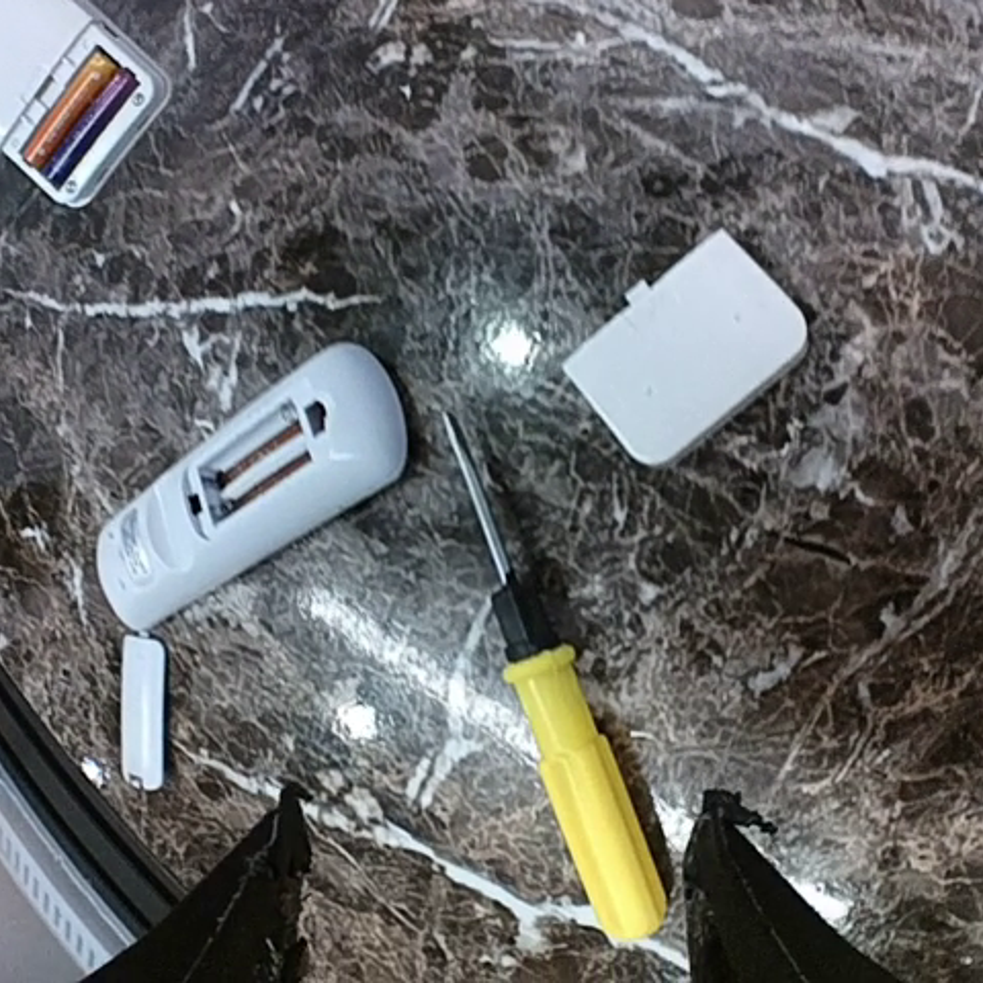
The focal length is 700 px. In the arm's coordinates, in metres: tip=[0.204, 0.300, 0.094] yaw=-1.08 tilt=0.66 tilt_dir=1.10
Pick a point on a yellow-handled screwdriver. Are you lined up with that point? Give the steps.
Yellow-handled screwdriver: at (578, 766)
Spot straight below the gripper: (630, 719)
Gap right in the picture ≈ -0.009 m
Gap up in the picture ≈ -0.009 m
Picture right, in the arm's axes = (cos(yaw), sin(yaw)) = (cos(-1.08), sin(-1.08)) = (0.471, -0.882)
Picture up, in the arm's axes = (-sin(yaw), cos(yaw)) = (0.882, 0.471)
Move = gap right × picture right + gap up × picture up = -0.009 × (0.471, -0.882) + (-0.009) × (0.882, 0.471) = (-0.012, 0.004) m
Goal = tip + move = (0.204, 0.300) + (-0.012, 0.004) = (0.192, 0.304) m
Distance to move = √((-0.012)² + 0.004²) = 0.013 m
Lined up (within 0.02 m)? 0.013 < 0.02, so yes
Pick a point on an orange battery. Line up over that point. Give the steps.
Orange battery: at (99, 70)
Spot straight below the gripper: (630, 719)
Gap right in the picture ≈ -0.124 m
Gap up in the picture ≈ 0.181 m
Picture right, in the arm's axes = (cos(yaw), sin(yaw)) = (cos(-1.08), sin(-1.08)) = (0.471, -0.882)
Picture up, in the arm's axes = (-sin(yaw), cos(yaw)) = (0.882, 0.471)
Move = gap right × picture right + gap up × picture up = -0.124 × (0.471, -0.882) + 0.181 × (0.882, 0.471) = (0.101, 0.195) m
Goal = tip + move = (0.204, 0.300) + (0.101, 0.195) = (0.305, 0.495) m
Distance to move = √(0.101² + 0.195²) = 0.220 m
Lined up before moving (within 0.02 m)? 0.220 ≥ 0.02, so no
